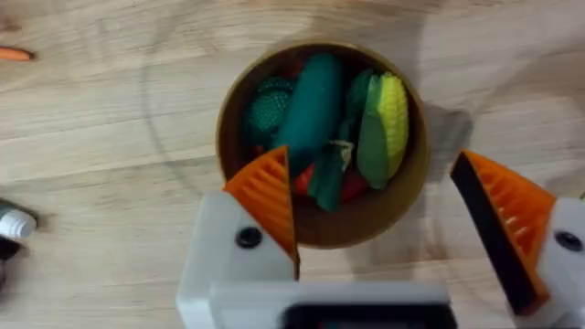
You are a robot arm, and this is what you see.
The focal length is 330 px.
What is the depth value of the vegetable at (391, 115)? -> approx. 21.8 cm
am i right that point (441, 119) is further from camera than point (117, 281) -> no
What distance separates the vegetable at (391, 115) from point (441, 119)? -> approx. 10.9 cm
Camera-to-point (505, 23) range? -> approx. 28.4 cm
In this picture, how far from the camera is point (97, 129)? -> approx. 33.7 cm
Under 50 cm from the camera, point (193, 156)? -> yes
